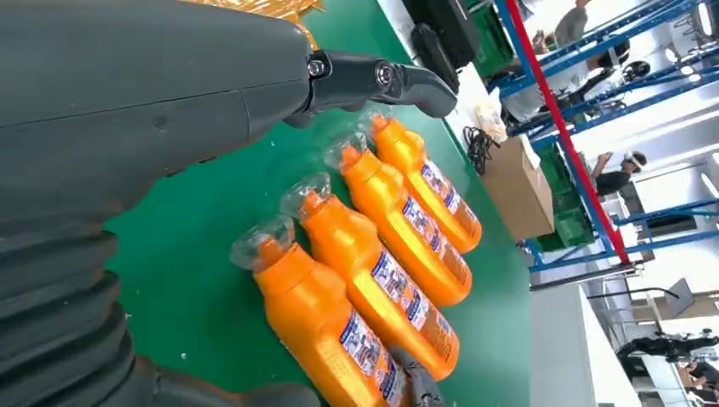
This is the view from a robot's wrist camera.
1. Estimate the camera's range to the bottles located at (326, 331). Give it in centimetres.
30.8 centimetres
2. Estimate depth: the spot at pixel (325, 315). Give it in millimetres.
308 millimetres
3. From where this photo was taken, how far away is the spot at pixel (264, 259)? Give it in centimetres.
30.9 centimetres
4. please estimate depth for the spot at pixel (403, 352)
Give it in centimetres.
39.1 centimetres
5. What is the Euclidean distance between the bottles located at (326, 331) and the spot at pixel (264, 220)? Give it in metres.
0.134 metres
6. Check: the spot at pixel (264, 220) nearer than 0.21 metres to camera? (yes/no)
No
